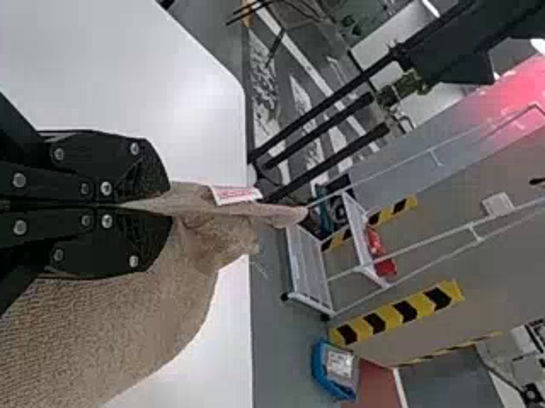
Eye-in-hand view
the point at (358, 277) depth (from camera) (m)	2.21
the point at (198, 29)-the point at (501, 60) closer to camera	point at (198, 29)
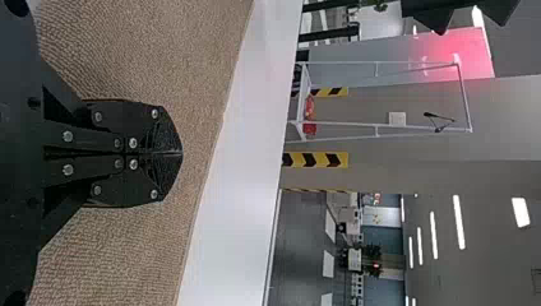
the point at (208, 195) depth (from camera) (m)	0.28
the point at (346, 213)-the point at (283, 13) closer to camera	point at (283, 13)
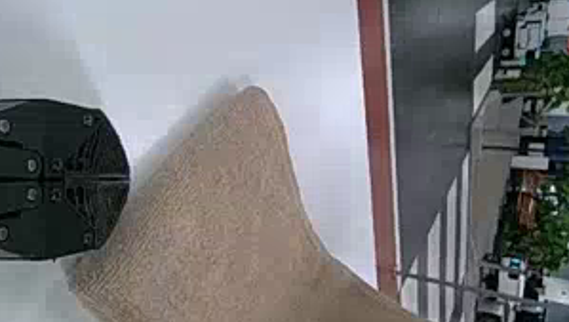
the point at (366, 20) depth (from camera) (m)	2.73
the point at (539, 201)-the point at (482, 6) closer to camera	point at (482, 6)
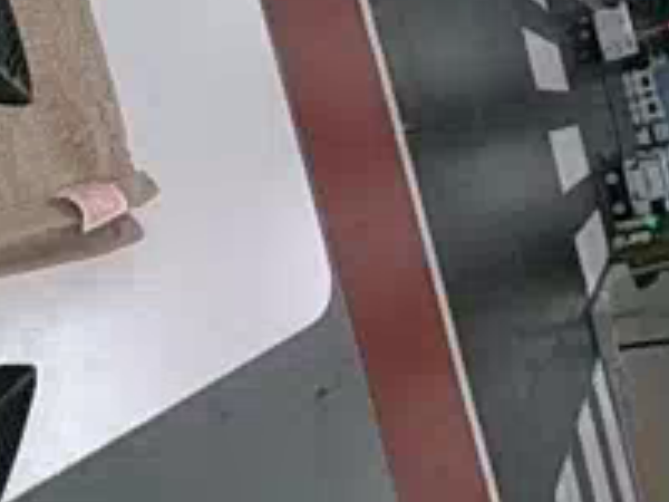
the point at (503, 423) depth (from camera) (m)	3.72
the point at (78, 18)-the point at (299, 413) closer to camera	point at (78, 18)
